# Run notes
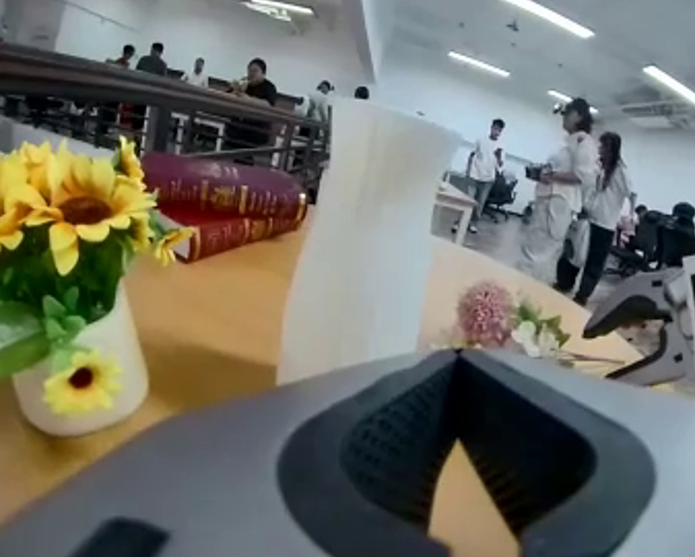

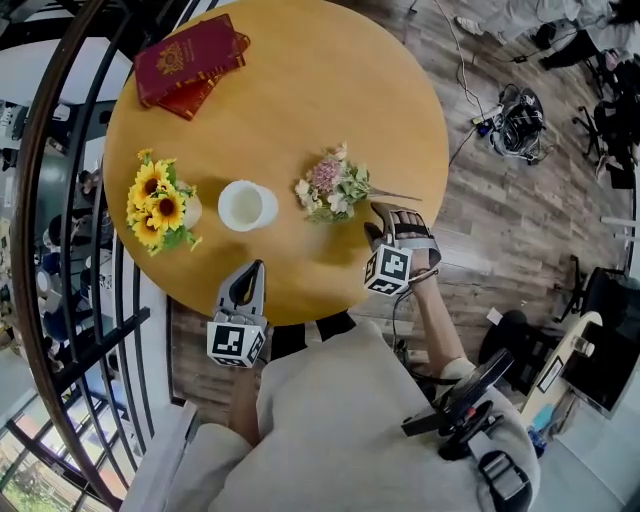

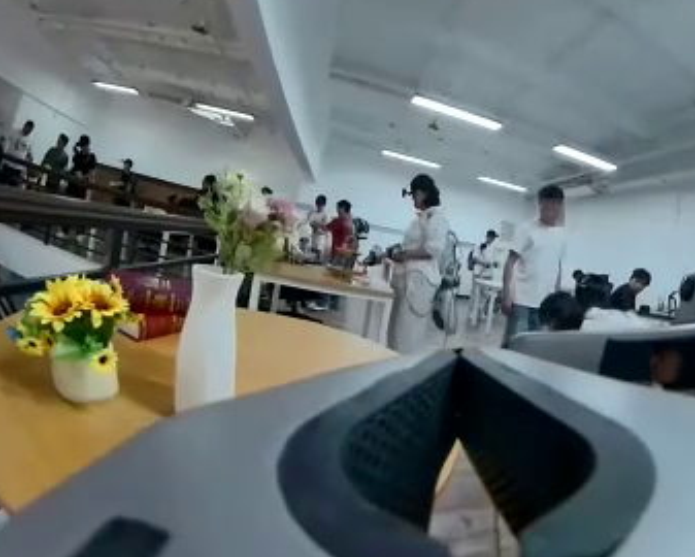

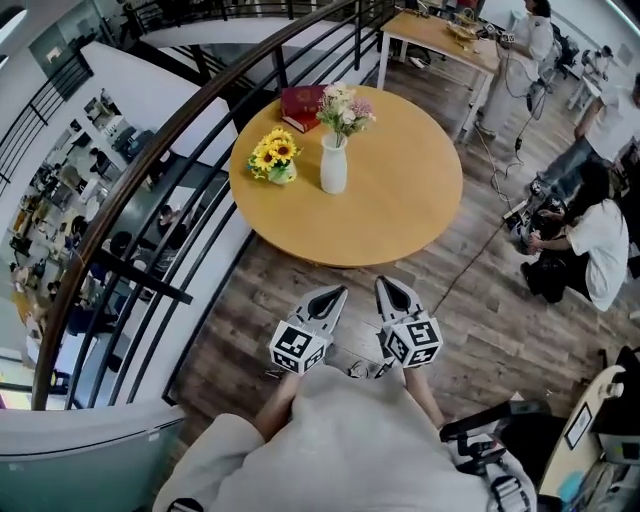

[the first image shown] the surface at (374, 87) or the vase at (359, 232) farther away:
The surface at (374, 87)
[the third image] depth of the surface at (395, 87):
3.8 meters
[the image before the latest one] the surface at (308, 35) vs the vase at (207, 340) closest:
The vase at (207, 340)
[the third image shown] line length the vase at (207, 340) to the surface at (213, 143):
6.3 meters
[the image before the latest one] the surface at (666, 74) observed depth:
1.8 meters
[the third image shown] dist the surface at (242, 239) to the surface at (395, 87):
4.3 meters
